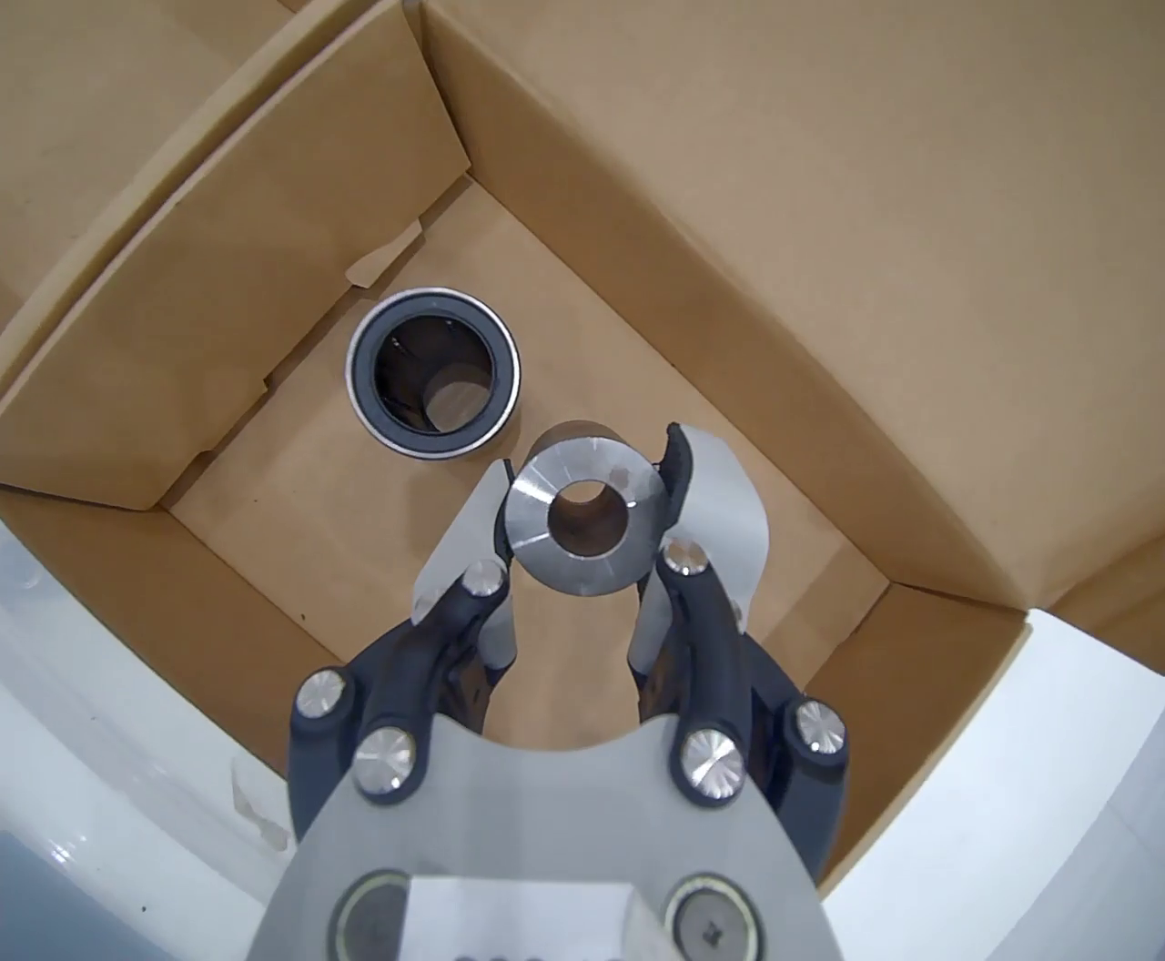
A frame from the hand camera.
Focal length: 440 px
<question>how wide the black-rimmed bearing is, in centimetres?</question>
<answer>5.0 cm</answer>
<question>Camera-to-steel bushing range, in centimetres?</question>
<answer>10.5 cm</answer>
<question>At what distance from the camera does the black-rimmed bearing appear, in centimetres?</question>
<answer>12.8 cm</answer>
<question>Could you estimate how far the box is from the camera, in centimetres?</question>
<answer>13.1 cm</answer>
